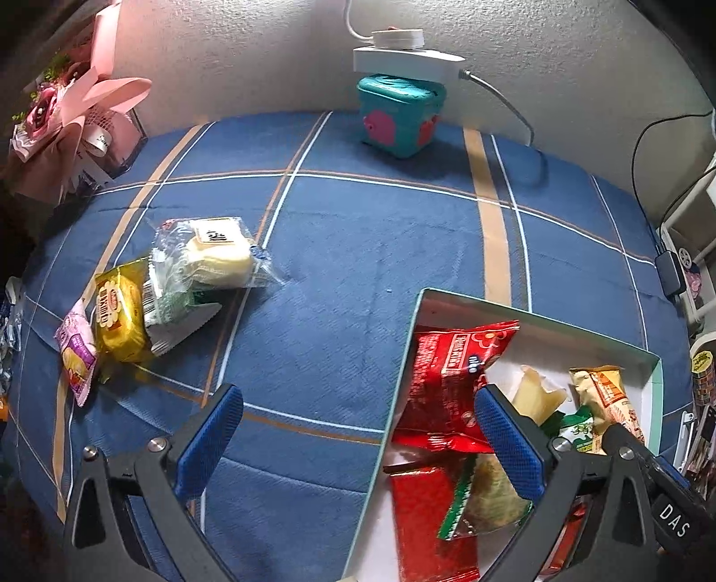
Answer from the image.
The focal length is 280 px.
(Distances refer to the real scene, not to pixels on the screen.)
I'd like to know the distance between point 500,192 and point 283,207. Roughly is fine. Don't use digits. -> Twenty-three centimetres.
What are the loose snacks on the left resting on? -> They are resting on a blue cloth with white and tan stripes.
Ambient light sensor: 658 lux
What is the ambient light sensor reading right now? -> The ambient light sensor reads 658 lux.
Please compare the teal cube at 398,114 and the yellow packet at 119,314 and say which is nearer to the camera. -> The yellow packet.
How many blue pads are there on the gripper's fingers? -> Two
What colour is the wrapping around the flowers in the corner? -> Pink
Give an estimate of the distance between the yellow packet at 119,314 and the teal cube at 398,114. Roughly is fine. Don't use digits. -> Thirty-one centimetres.
